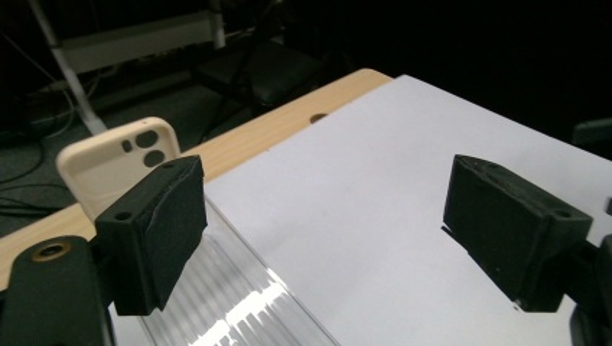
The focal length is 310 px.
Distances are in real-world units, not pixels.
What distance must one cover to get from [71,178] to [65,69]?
55.24 inches

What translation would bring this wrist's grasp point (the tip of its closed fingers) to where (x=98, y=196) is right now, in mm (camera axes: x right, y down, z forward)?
(-172, 11, 132)

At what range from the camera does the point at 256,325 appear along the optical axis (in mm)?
297

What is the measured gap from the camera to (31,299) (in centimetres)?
5.1

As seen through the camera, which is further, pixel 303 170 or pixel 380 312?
pixel 303 170

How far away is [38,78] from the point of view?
1417 mm

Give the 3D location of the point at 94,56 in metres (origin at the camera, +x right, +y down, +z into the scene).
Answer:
(-0.926, -0.512, 1.364)

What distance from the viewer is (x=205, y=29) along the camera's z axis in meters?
1.644

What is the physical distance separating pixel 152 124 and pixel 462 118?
1.737 feet

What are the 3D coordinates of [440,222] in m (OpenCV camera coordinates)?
(0.173, 0.063, 0.399)

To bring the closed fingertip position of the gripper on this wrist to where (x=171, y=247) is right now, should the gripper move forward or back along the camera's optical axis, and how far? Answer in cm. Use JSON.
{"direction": "back", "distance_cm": 3.5}

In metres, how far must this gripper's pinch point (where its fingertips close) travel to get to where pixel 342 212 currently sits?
0.294

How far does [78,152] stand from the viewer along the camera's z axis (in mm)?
213

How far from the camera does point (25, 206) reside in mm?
1125

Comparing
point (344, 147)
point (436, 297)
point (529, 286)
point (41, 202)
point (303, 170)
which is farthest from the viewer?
point (41, 202)

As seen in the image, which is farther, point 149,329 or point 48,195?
point 48,195

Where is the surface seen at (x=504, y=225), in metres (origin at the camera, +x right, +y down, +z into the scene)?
(0.050, 0.013, 0.078)

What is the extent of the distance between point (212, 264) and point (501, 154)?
46.7 cm

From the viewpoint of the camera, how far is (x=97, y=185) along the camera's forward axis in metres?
0.240

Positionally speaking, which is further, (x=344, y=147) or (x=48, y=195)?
(x=48, y=195)

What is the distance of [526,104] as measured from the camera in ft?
2.849

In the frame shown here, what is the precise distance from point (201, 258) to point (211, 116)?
1.358 meters

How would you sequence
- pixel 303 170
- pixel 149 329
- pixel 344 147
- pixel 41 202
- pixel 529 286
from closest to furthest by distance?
pixel 529 286, pixel 149 329, pixel 303 170, pixel 344 147, pixel 41 202

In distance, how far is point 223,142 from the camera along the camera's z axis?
1.694 ft

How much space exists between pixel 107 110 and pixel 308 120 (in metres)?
1.428

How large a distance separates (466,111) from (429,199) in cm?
26.4

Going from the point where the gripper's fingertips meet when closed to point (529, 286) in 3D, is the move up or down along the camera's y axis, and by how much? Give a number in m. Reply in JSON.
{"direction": "down", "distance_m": 0.019}
